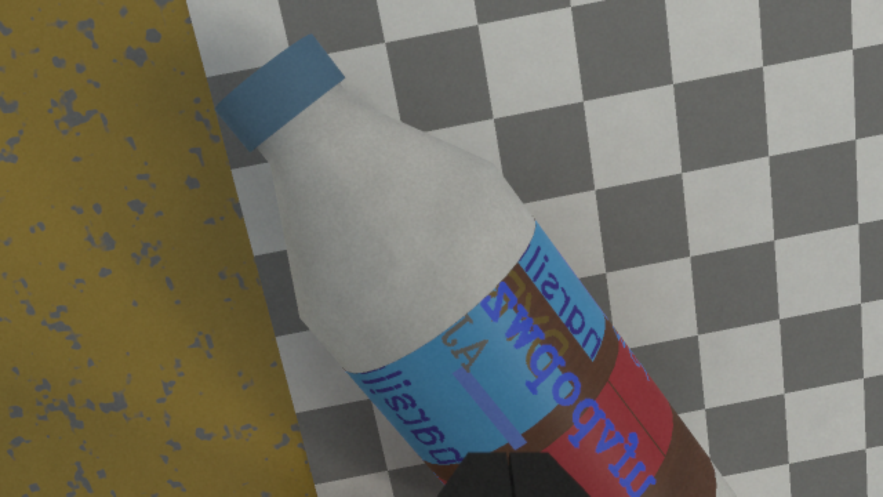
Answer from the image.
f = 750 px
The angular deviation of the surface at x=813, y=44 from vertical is 90 deg.
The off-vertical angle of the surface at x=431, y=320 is 90 deg.
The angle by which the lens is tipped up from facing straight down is 16 deg.
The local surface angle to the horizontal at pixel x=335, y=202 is 30 deg.
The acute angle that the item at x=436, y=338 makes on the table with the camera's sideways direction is 53 deg.
